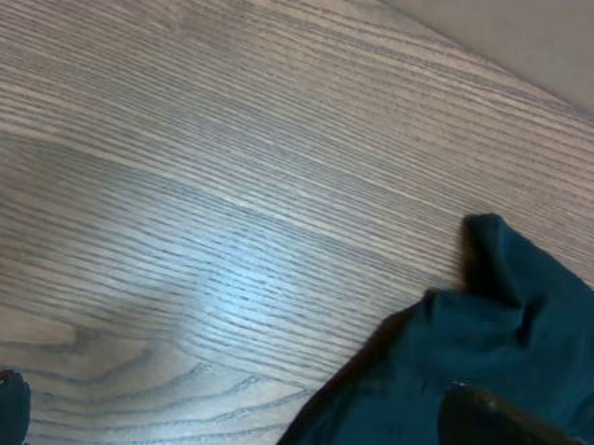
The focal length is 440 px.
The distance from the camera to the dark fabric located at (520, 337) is 28.5 cm.
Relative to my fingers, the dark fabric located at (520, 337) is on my right.
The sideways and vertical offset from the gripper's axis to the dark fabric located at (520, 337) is 18.7 cm to the right and 11.0 cm down.
